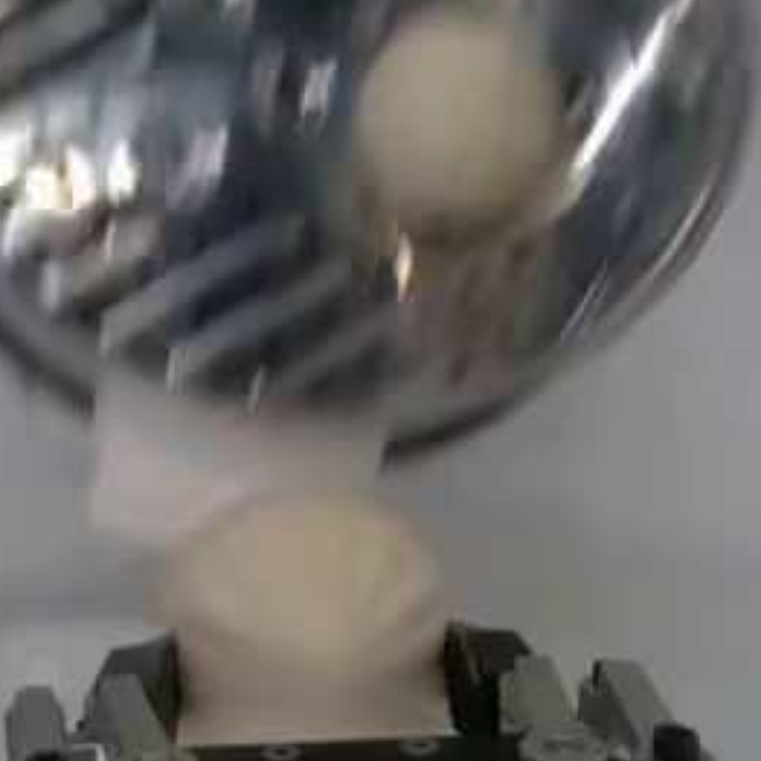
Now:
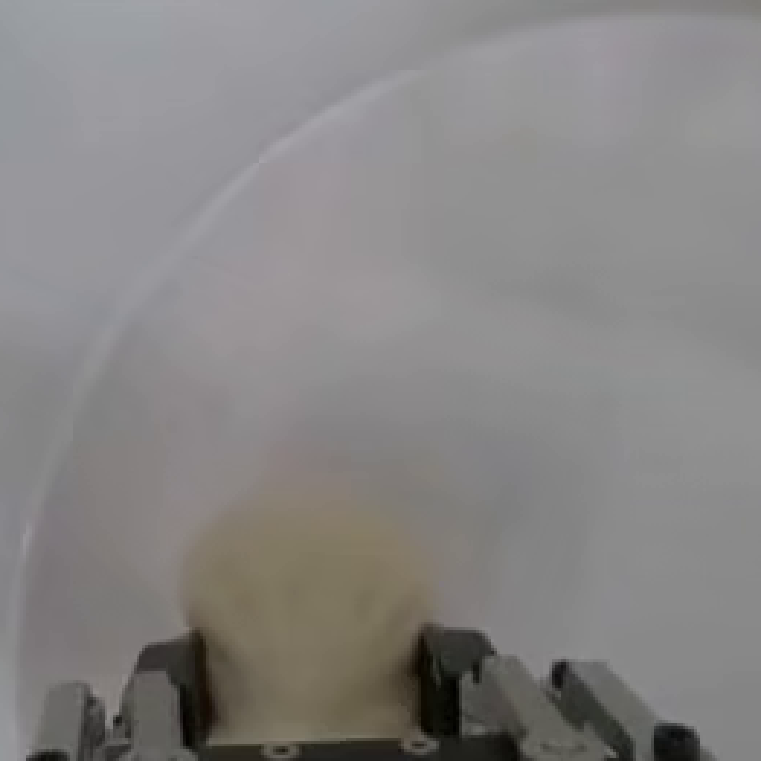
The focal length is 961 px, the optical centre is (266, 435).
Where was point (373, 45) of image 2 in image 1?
out of view
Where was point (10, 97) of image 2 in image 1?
out of view
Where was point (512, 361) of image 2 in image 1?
out of view
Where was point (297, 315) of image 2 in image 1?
out of view
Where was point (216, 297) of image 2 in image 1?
out of view
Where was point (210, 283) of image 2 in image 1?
out of view
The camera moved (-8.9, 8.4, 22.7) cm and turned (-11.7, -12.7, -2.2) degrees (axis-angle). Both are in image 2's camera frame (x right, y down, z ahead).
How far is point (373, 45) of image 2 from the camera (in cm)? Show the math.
Same point in image 1: out of view, so can't triangulate
Depth by eye ≈ 25.8 cm
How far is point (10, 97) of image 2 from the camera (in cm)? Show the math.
Same point in image 1: out of view, so can't triangulate
Depth by eye ≈ 26.0 cm
